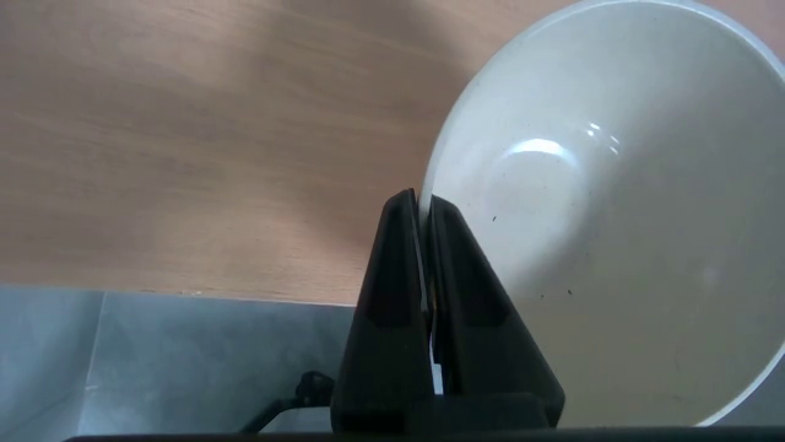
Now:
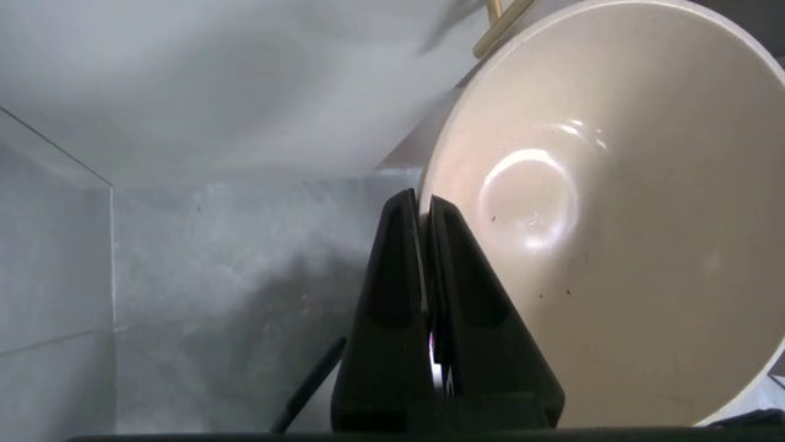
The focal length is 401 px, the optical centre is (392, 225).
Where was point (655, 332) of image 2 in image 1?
out of view
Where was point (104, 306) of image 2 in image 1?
[80, 368]
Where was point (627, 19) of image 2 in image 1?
moved
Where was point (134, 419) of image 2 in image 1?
out of view
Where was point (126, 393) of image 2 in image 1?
out of view
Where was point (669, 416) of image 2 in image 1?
moved
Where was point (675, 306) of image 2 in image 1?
out of view
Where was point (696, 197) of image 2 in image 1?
out of view
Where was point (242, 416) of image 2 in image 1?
out of view
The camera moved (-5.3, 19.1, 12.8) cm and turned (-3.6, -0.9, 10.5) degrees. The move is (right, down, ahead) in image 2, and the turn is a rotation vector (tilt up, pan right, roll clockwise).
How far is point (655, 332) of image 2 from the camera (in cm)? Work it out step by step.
Same point in image 1: out of view, so can't triangulate
Depth ≈ 16.0 cm
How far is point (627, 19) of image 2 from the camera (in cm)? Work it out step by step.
Same point in image 1: it moved, so can't triangulate
Depth ≈ 11.9 cm
